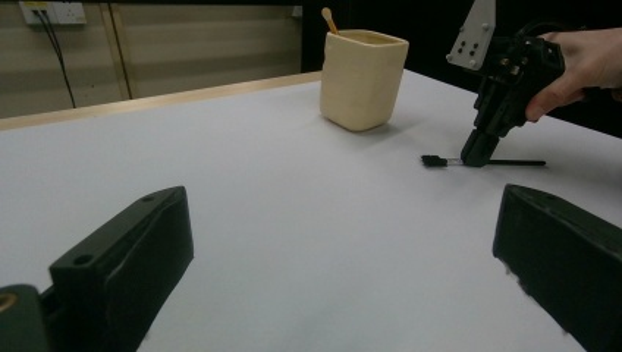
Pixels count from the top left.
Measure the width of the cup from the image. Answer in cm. 10 centimetres
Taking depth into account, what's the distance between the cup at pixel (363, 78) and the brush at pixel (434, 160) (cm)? 13 centimetres
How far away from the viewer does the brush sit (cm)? 37 centimetres
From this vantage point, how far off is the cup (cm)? 37 centimetres
